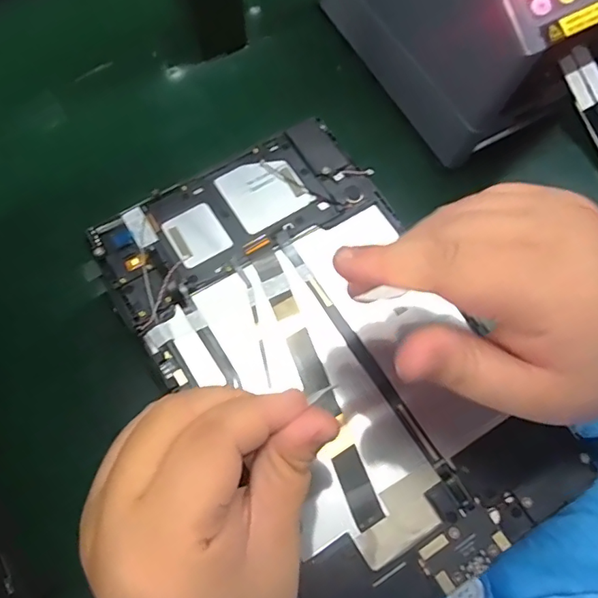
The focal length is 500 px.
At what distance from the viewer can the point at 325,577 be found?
0.207 m

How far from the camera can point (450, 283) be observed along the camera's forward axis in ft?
0.504

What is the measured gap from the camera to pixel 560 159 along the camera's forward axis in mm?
382

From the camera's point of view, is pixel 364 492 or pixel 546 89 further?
pixel 546 89

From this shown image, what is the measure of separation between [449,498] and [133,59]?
0.389 metres

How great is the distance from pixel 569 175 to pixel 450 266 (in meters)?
0.292

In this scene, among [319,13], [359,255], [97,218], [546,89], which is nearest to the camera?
[359,255]

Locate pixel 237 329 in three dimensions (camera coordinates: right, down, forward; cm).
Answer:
(-3.1, 1.6, 24.9)

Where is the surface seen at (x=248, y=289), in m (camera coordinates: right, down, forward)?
(-0.026, -0.004, 0.256)

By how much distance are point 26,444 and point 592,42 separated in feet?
1.318

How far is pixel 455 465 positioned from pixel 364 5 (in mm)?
322

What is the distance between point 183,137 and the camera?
39.1 centimetres

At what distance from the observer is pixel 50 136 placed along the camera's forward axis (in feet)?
1.245

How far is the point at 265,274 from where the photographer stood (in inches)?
10.24

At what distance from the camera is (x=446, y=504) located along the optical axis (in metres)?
0.218

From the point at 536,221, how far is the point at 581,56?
0.200 meters

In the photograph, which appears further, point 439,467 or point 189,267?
point 189,267

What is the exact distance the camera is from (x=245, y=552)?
14.7 centimetres

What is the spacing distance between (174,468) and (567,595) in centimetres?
16.4

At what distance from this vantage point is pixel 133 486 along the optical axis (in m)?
0.144

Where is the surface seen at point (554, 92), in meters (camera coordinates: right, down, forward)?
(0.152, -0.122, 0.305)

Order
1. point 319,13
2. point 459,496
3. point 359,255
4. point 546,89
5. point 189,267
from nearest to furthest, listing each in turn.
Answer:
point 359,255, point 459,496, point 189,267, point 546,89, point 319,13
